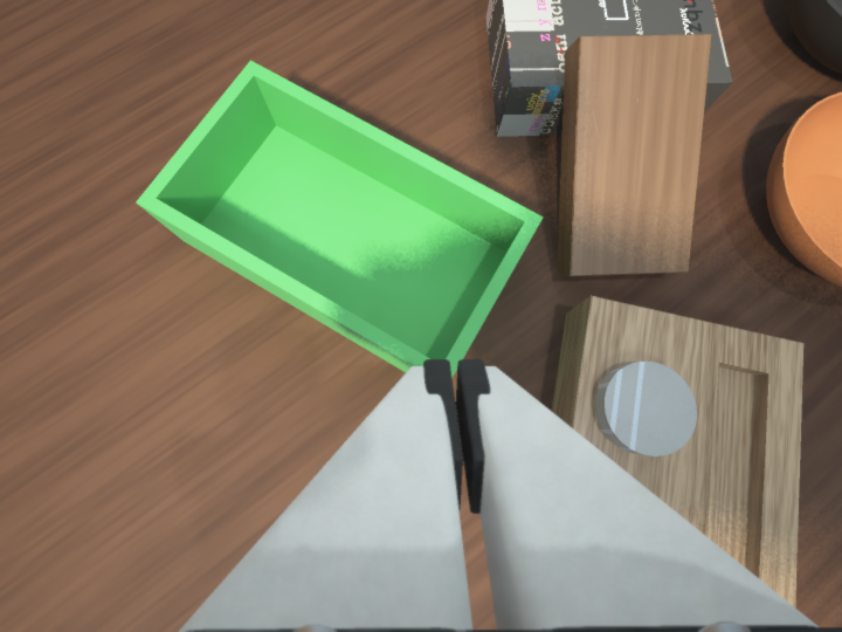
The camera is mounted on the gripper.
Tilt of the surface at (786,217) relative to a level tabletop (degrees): 80
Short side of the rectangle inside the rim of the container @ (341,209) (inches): 2.6
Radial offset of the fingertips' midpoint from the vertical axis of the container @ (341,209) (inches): 3.3
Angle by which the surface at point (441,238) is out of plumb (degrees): 90
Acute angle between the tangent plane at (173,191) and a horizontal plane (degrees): 90
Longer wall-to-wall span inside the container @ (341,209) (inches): 5.2
